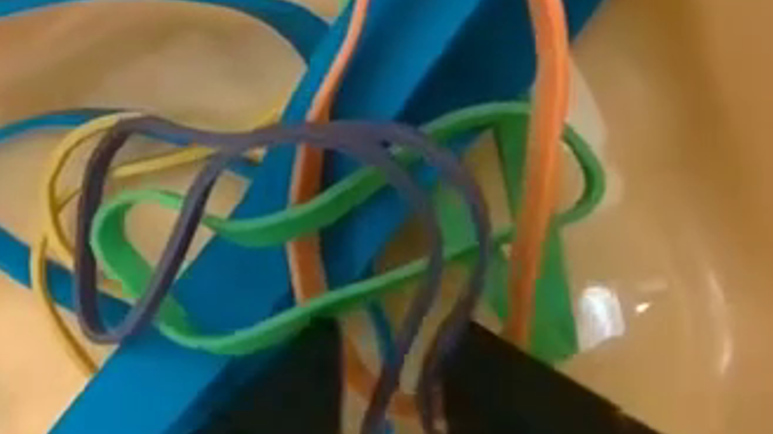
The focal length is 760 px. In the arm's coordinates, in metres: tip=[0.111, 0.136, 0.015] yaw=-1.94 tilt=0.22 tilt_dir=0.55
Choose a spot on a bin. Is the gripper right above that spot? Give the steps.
Bin: pixel (741, 247)
Going straight down, the gripper lands at: (387, 346)
Offset right in the picture ~ 0.053 m
Offset up in the picture ~ 0.012 m
Picture right, in the arm's axes = (cos(yaw), sin(yaw)) = (cos(-1.94), sin(-1.94)) = (-0.361, -0.933)
Picture up, in the arm's axes = (-sin(yaw), cos(yaw)) = (0.933, -0.361)
Move = offset right * picture right + offset up * picture up = 0.053 * (-0.361, -0.933) + 0.012 * (0.933, -0.361) = (-0.008, -0.054) m
Goal = tip + move = (0.111, 0.136) + (-0.008, -0.054) = (0.103, 0.082) m
Distance to move = sqrt((-0.008)**2 + (-0.054)**2) = 0.055 m
Lined up (within 0.02 m)? 0.055 >= 0.02, so no
